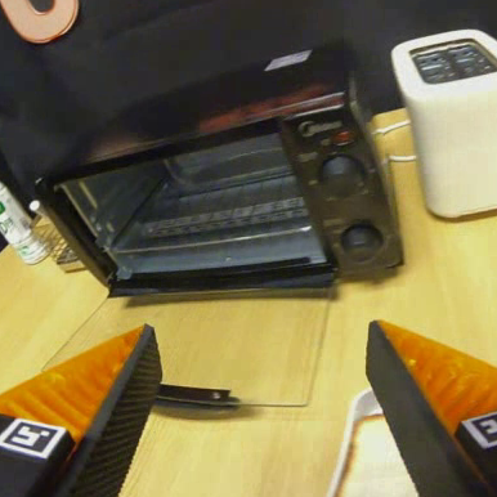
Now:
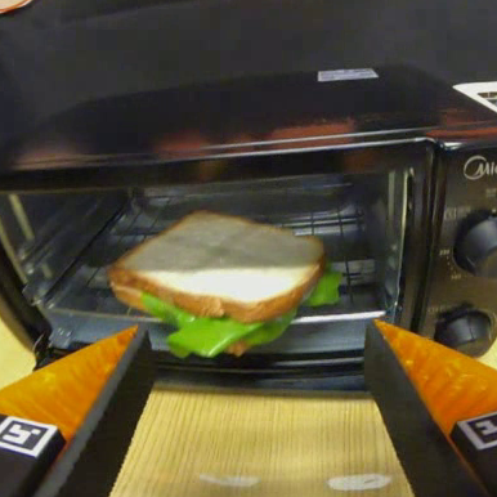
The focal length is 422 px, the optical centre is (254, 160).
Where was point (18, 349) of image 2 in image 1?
[100, 287]
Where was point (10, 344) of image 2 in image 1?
[95, 286]
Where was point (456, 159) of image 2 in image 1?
[295, 125]
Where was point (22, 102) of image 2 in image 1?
[86, 108]
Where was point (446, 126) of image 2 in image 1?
[298, 102]
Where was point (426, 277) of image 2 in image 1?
[309, 203]
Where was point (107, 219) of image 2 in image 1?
[152, 187]
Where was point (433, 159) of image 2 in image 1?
[284, 126]
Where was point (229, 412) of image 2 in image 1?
[228, 306]
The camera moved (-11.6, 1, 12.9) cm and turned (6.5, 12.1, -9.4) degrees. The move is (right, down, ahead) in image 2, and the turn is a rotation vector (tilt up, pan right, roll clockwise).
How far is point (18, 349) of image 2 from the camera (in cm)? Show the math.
Match in image 1: (100, 287)
Lens distortion: too large to triangulate
Estimated depth ≈ 27.7 cm
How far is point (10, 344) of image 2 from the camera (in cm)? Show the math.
Match in image 1: (95, 286)
Lens distortion: too large to triangulate
Estimated depth ≈ 28.1 cm
